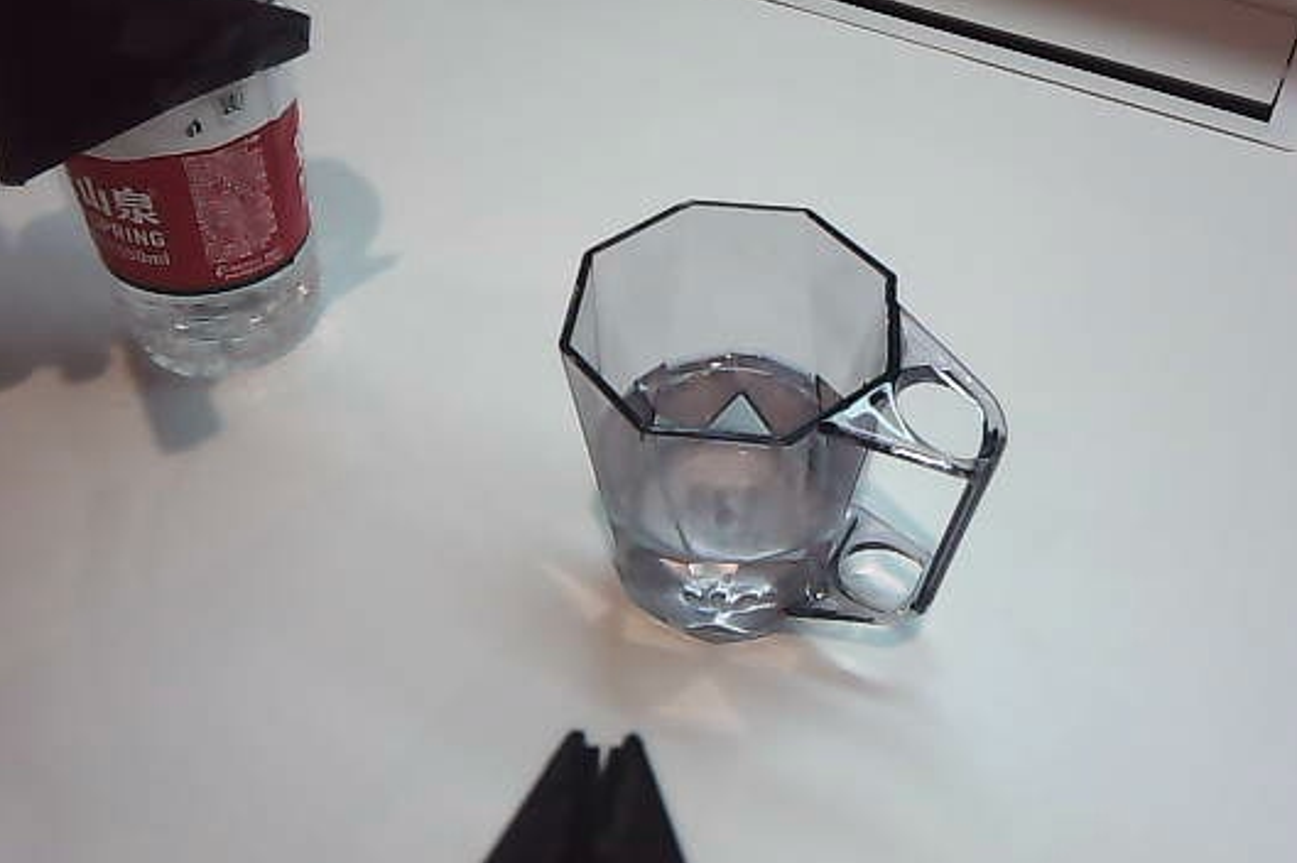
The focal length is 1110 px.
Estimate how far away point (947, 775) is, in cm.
28.7
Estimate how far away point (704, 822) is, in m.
0.278
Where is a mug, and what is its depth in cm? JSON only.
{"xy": [744, 351], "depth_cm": 31.2}
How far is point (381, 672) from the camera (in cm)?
30.4
